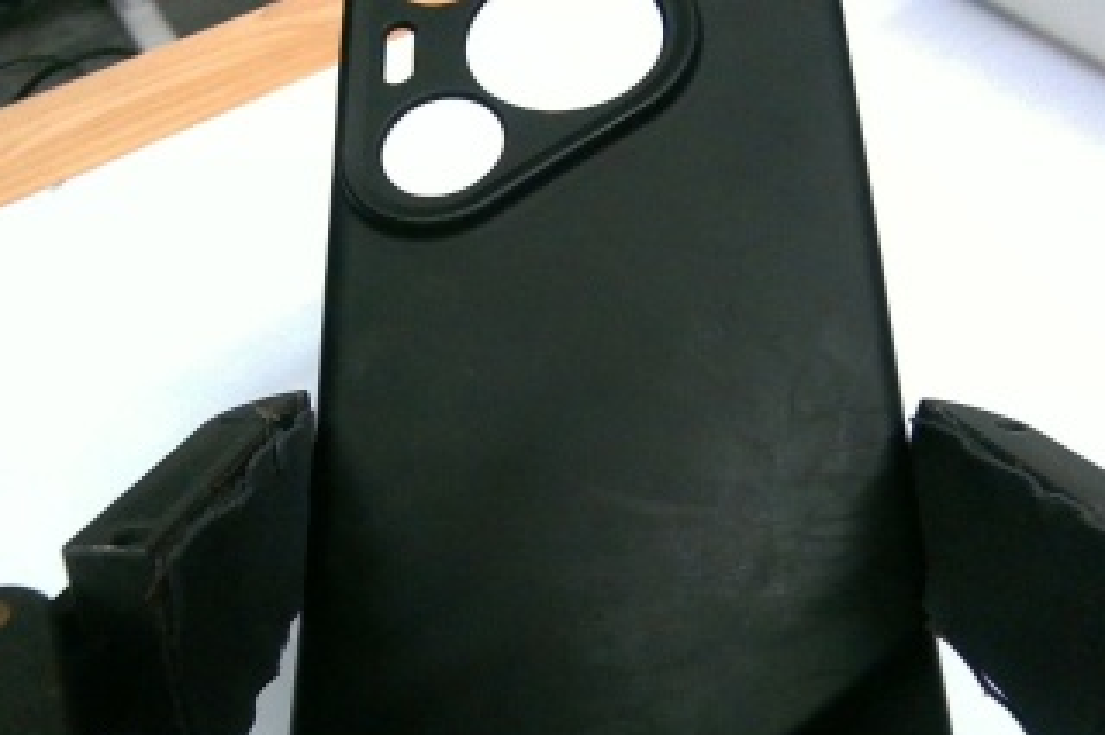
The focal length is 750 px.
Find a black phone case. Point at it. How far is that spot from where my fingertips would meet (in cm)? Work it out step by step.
Where the fingertips would meet: at (602, 464), depth ≈ 11.4 cm
Black phone case: at (616, 647), depth ≈ 8.6 cm
Ahead = object depth - fingertip depth = 8.6 - 11.4 = -2.8 cm
Right of the fingertips ≈ -0.1 cm
Down from the fingertips ≈ 1.9 cm
Total distance = sqrt(ahead^2 + right^2 + down^2) = sqrt((-2.8)^2 + (-0.1)^2 + 1.9^2) = 3.4 cm
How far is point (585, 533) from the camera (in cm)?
8.9
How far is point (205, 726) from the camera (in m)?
0.071
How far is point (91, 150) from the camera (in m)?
0.319
